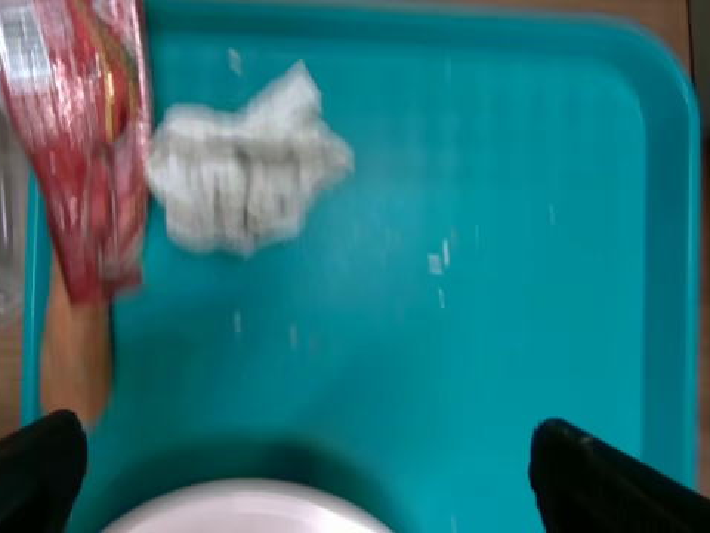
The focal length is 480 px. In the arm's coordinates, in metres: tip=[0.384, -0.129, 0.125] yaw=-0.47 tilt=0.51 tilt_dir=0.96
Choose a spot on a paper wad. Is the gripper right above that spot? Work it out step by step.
Paper wad: at (243, 169)
Spot straight below the gripper: (285, 352)
Gap right in the picture: about -0.018 m
Gap up in the picture: about 0.071 m
Picture right, in the arm's axes = (cos(yaw), sin(yaw)) = (cos(-0.47), sin(-0.47)) = (0.892, -0.453)
Picture up, in the arm's axes = (-sin(yaw), cos(yaw)) = (0.453, 0.892)
Move = gap right * picture right + gap up * picture up = -0.018 * (0.892, -0.453) + 0.071 * (0.453, 0.892) = (0.016, 0.071) m
Target = tip + move = (0.384, -0.129) + (0.016, 0.071) = (0.400, -0.058) m
Distance to move = sqrt(0.016^2 + 0.071^2) = 0.073 m
Lined up (within 0.02 m)? 0.073 >= 0.02, so no
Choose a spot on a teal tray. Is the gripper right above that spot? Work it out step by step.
Teal tray: at (503, 222)
Spot straight below the gripper: (285, 352)
Gap right in the picture: about 0.104 m
Gap up in the picture: about 0.063 m
Picture right, in the arm's axes = (cos(yaw), sin(yaw)) = (cos(-0.47), sin(-0.47)) = (0.892, -0.453)
Picture up, in the arm's axes = (-sin(yaw), cos(yaw)) = (0.453, 0.892)
Move = gap right * picture right + gap up * picture up = 0.104 * (0.892, -0.453) + 0.063 * (0.453, 0.892) = (0.121, 0.009) m
Target = tip + move = (0.384, -0.129) + (0.121, 0.009) = (0.505, -0.120) m
Distance to move = sqrt(0.121^2 + 0.009^2) = 0.121 m
Lined up (within 0.02 m)? 0.121 >= 0.02, so no
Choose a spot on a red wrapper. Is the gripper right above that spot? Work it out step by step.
Red wrapper: at (79, 141)
Spot straight below the gripper: (285, 352)
Gap right in the picture: about -0.086 m
Gap up in the picture: about 0.088 m
Picture right, in the arm's axes = (cos(yaw), sin(yaw)) = (cos(-0.47), sin(-0.47)) = (0.892, -0.453)
Picture up, in the arm's axes = (-sin(yaw), cos(yaw)) = (0.453, 0.892)
Move = gap right * picture right + gap up * picture up = -0.086 * (0.892, -0.453) + 0.088 * (0.453, 0.892) = (-0.037, 0.117) m
Target = tip + move = (0.384, -0.129) + (-0.037, 0.117) = (0.347, -0.012) m
Distance to move = sqrt((-0.037)^2 + 0.117^2) = 0.123 m
Lined up (within 0.02 m)? 0.123 >= 0.02, so no
